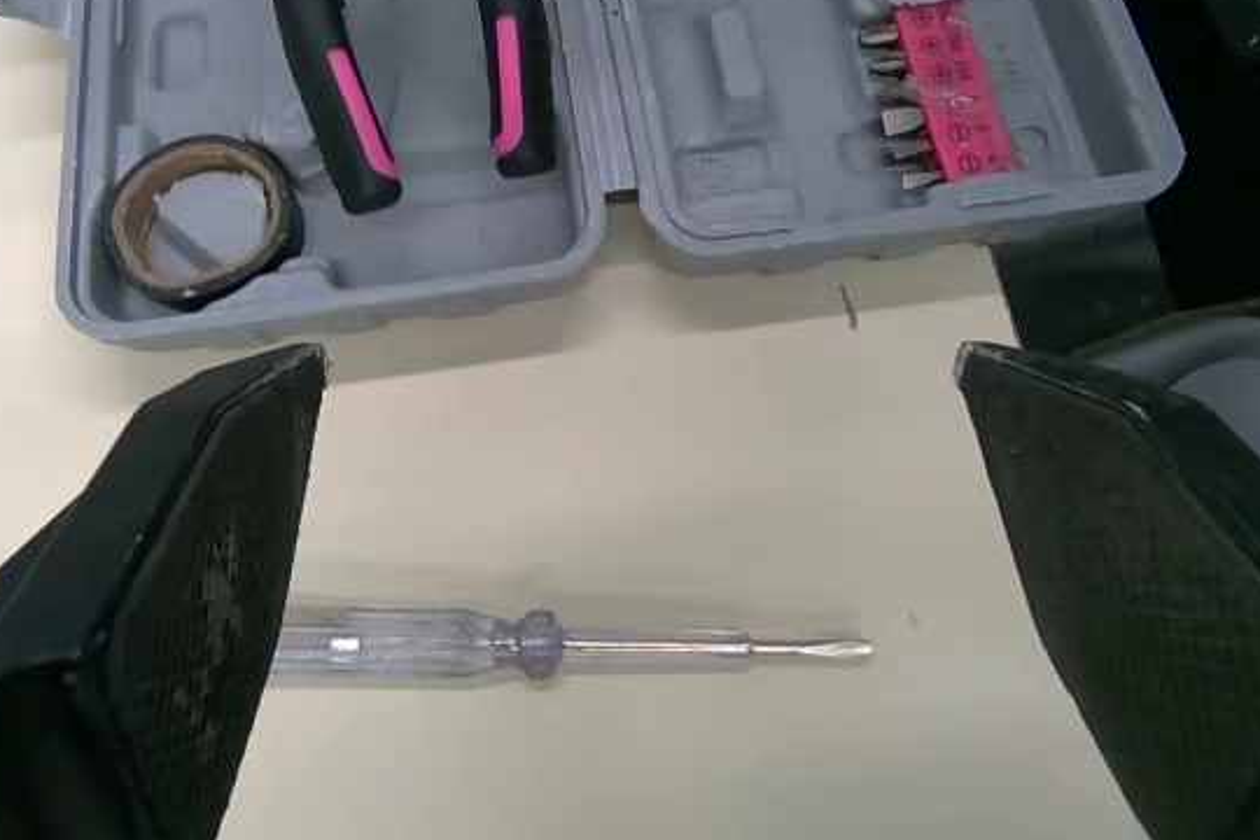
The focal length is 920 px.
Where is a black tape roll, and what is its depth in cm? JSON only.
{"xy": [197, 155], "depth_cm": 21.4}
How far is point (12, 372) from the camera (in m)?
0.21
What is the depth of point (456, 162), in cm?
22.0
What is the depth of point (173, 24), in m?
0.24
